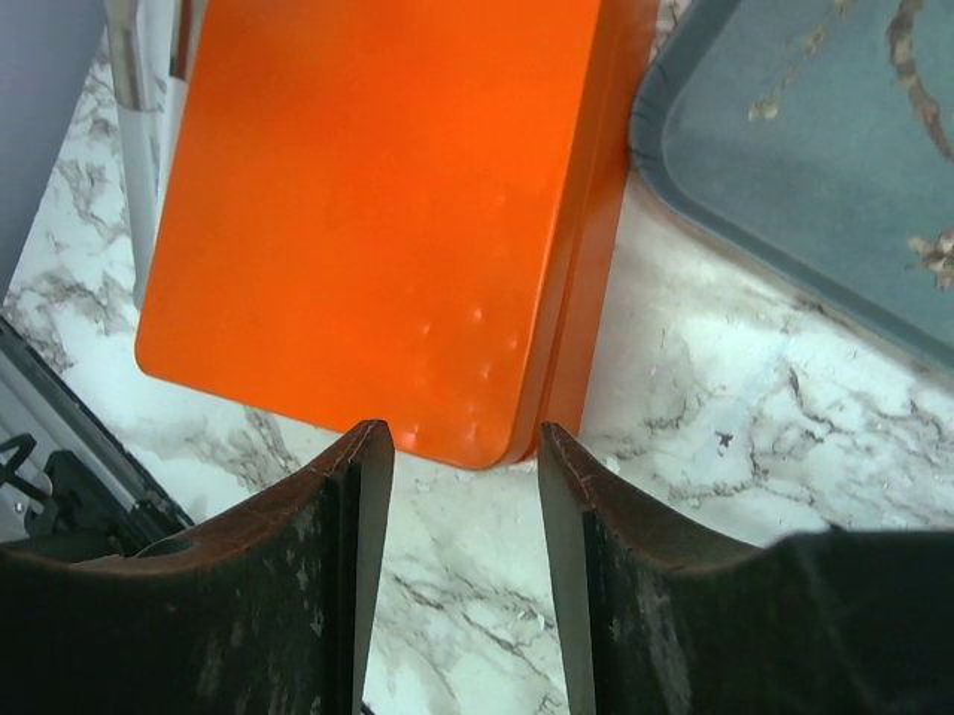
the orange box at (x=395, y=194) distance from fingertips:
0.109m
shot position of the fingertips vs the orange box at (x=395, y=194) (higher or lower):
lower
